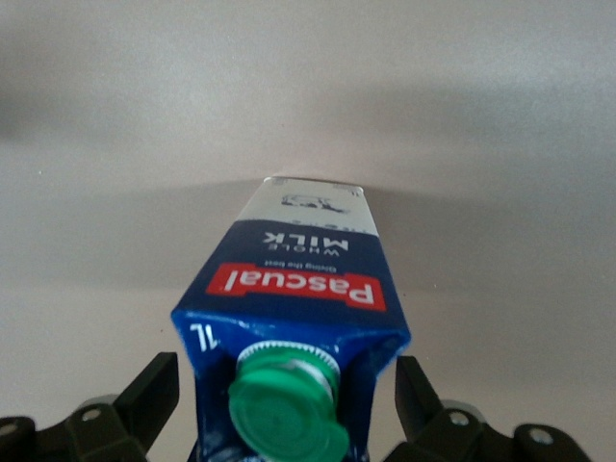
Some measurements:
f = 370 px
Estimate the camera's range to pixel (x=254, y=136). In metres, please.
0.271 m.
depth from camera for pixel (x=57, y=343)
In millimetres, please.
341 mm.
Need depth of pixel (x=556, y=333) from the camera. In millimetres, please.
320 mm.
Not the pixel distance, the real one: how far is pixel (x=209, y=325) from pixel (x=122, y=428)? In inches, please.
1.3 in.
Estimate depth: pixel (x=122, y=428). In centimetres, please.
9.7 cm.
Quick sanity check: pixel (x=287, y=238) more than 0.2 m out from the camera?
No.
